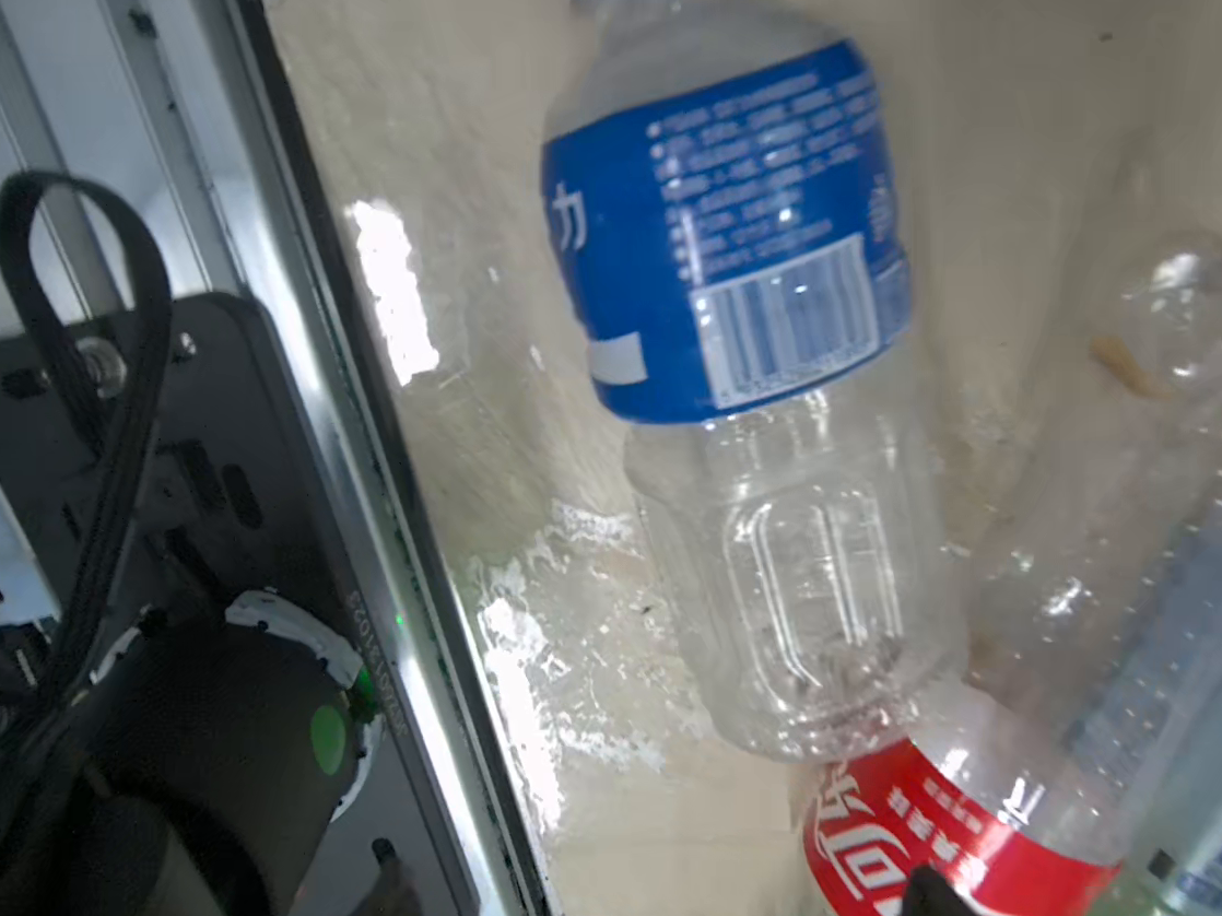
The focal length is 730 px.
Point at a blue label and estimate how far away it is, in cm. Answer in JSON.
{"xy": [726, 194], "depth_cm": 11.0}
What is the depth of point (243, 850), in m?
0.146
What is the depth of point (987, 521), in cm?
19.7
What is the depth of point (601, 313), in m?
0.123
